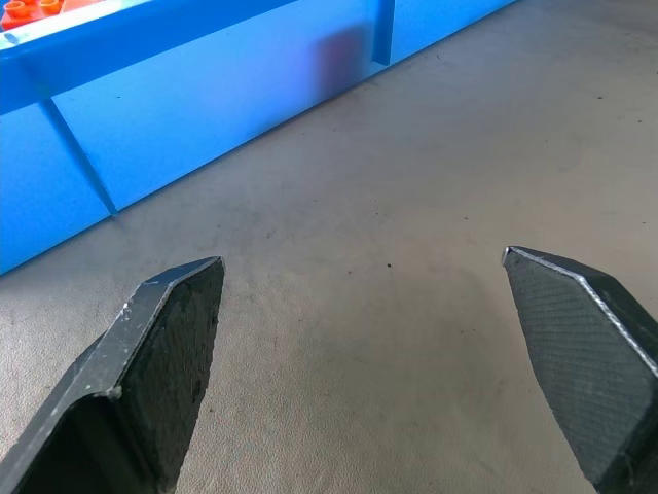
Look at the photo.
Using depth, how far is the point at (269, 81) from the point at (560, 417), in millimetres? 145 millimetres.
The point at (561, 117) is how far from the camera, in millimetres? 172 millimetres.
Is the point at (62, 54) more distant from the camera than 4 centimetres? Yes.
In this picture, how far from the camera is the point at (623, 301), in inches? 2.6 inches.
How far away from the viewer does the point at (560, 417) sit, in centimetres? 7.8 centimetres.
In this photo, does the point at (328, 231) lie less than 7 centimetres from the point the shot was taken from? No.
